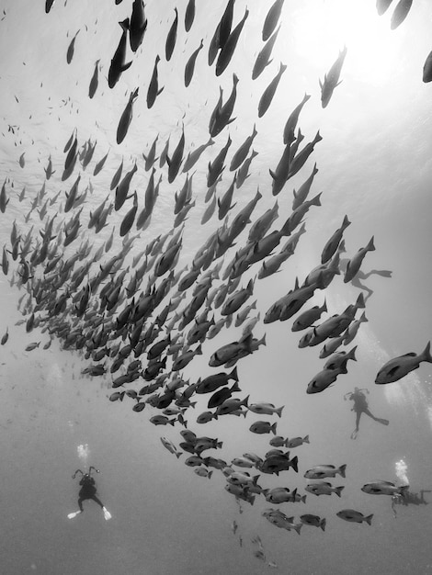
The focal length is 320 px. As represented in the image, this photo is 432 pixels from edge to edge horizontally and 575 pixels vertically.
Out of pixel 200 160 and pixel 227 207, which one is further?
pixel 200 160

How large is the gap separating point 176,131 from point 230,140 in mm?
11975

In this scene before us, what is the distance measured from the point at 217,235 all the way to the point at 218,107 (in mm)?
1684

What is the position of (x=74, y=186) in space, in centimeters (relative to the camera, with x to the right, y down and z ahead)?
(-215, -153, 488)

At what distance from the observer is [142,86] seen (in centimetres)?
1197

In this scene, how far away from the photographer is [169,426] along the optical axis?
947 inches

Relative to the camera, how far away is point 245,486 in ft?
20.7

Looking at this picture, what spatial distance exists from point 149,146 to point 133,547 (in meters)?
17.3

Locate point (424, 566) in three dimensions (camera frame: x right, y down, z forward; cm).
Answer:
(722, 968, 1112)

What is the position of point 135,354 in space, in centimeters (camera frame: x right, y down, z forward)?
(-148, 123, 590)

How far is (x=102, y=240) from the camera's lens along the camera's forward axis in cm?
2481

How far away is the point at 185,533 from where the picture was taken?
12602mm

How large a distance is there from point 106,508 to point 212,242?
13810mm

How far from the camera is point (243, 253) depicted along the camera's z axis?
166 inches

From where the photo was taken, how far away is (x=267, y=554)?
465 inches

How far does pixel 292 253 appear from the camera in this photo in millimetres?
4332

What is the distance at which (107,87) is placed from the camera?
12.1 metres

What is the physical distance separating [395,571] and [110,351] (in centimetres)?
1256

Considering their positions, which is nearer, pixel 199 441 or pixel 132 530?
pixel 199 441

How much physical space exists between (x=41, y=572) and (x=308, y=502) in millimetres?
11584

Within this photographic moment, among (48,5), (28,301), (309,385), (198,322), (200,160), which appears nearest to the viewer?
(48,5)

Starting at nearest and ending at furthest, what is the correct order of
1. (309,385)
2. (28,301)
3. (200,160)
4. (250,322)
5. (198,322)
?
1. (309,385)
2. (198,322)
3. (250,322)
4. (28,301)
5. (200,160)
